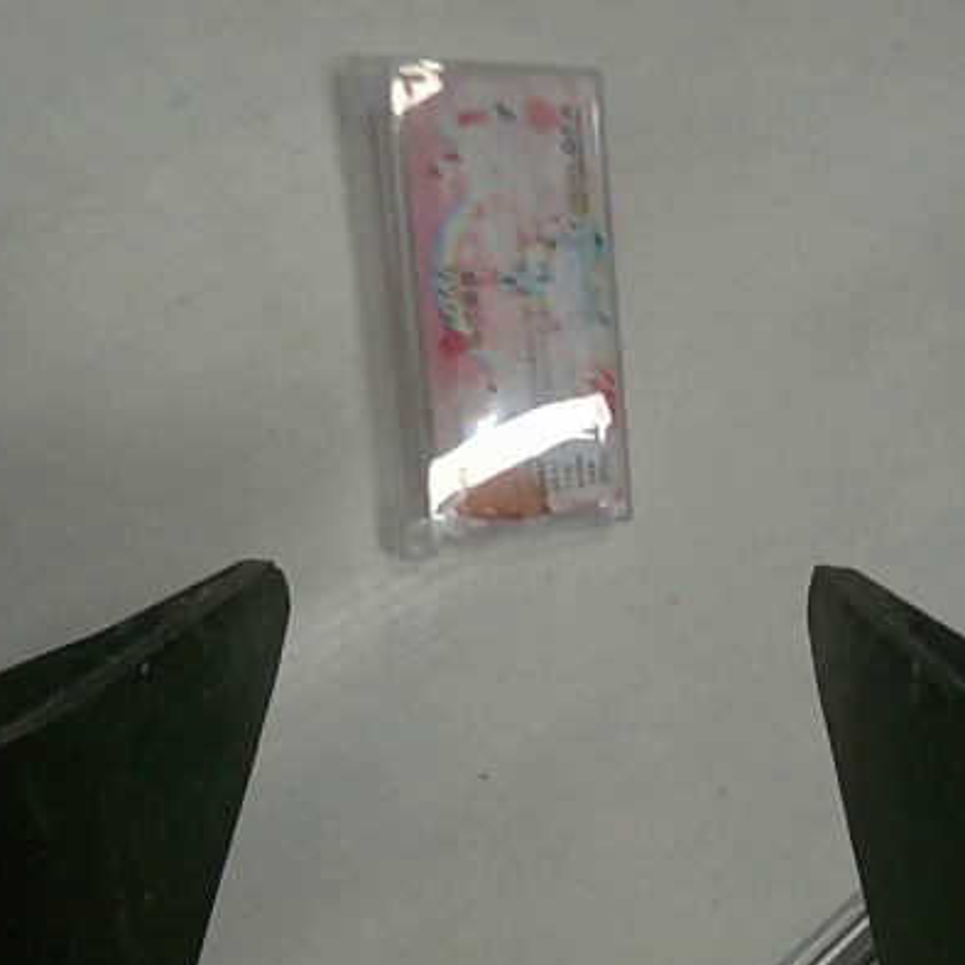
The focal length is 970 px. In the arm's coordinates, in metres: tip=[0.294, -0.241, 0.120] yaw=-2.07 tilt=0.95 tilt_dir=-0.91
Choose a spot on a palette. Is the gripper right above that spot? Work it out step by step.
Palette: at (495, 297)
Going straight down, the gripper lands at: (360, 531)
Offset right in the image: about 0.028 m
Offset up in the image: about 0.057 m
Image right, in the arm's axes = (cos(yaw), sin(yaw)) = (cos(-2.07), sin(-2.07)) = (-0.479, -0.878)
Image up, in the arm's axes = (-sin(yaw), cos(yaw)) = (0.878, -0.479)
Move = offset right * image right + offset up * image up = 0.028 * (-0.479, -0.878) + 0.057 * (0.878, -0.479) = (0.037, -0.052) m
New position = tip + move = (0.294, -0.241) + (0.037, -0.052) = (0.331, -0.293) m
Length of the move = sqrt(0.037^2 + (-0.052)^2) = 0.064 m
Lined up (within 0.02 m)? 0.064 >= 0.02, so no
